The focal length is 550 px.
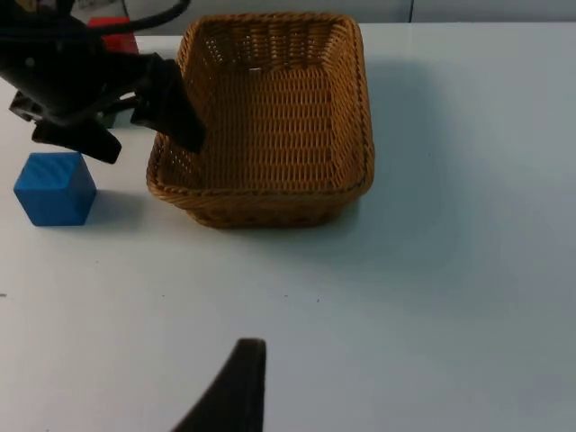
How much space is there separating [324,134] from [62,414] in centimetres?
36.8

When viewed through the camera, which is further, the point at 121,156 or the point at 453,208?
the point at 121,156

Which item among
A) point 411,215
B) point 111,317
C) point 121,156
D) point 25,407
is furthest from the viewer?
point 121,156

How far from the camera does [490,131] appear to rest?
1.963 feet

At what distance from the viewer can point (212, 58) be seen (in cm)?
65.6

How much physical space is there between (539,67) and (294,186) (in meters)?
0.360

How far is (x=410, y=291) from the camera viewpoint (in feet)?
1.529

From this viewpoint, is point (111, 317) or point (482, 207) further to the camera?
point (482, 207)

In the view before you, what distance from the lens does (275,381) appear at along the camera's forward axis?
417 mm

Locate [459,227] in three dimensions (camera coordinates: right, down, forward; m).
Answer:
(0.160, -0.004, 0.511)

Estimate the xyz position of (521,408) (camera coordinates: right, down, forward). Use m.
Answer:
(0.168, 0.127, 0.397)

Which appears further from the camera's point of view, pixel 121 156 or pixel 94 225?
pixel 121 156

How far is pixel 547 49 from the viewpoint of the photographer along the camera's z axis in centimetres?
69.8

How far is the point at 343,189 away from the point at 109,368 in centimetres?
23.4

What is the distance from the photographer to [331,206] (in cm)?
47.6

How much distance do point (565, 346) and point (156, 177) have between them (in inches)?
14.09

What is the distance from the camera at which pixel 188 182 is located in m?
0.532

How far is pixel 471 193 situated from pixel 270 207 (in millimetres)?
208

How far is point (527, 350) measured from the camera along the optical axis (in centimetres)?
42.6

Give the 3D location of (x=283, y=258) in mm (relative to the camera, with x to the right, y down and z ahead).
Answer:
(-4, 25, 495)

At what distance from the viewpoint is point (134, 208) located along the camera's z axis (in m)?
0.543

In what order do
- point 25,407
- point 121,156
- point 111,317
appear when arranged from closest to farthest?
1. point 25,407
2. point 111,317
3. point 121,156

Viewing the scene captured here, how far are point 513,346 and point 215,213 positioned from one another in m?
0.270
